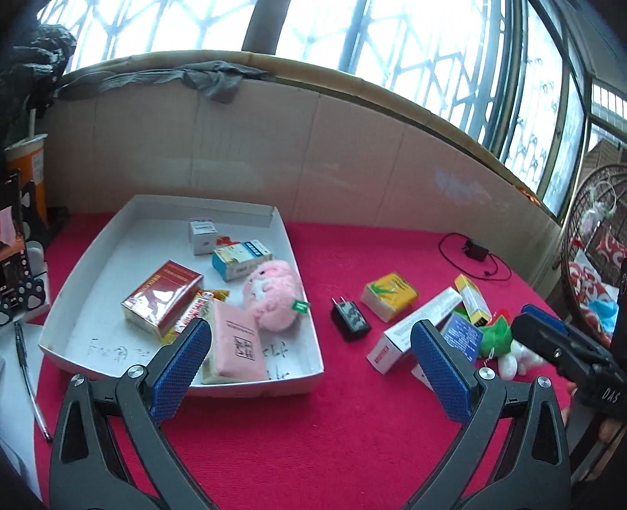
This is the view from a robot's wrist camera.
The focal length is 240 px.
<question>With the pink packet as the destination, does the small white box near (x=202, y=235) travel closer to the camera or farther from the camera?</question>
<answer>closer</answer>
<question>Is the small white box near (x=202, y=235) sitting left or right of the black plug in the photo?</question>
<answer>left</answer>
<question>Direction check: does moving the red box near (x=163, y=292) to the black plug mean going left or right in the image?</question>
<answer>right</answer>
